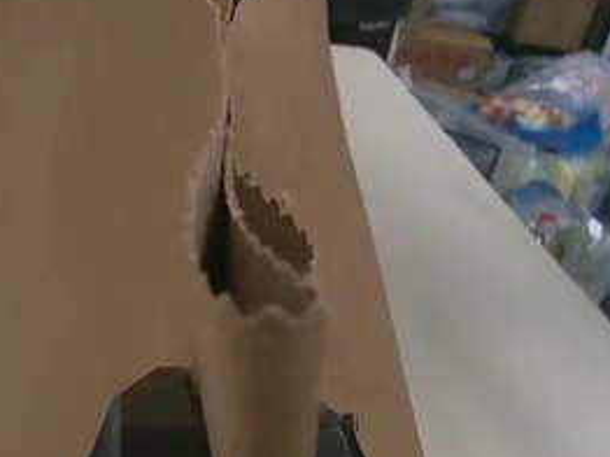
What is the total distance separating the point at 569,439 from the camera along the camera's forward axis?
0.297m

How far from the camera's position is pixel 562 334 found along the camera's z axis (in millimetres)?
356

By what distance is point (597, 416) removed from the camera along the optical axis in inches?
12.34

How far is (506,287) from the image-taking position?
37.9cm

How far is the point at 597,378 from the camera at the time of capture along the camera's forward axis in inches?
13.18

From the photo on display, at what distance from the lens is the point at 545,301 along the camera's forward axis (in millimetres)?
376

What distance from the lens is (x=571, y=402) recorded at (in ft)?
1.038

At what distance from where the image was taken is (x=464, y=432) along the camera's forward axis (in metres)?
0.286

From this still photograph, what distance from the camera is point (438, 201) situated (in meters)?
0.447
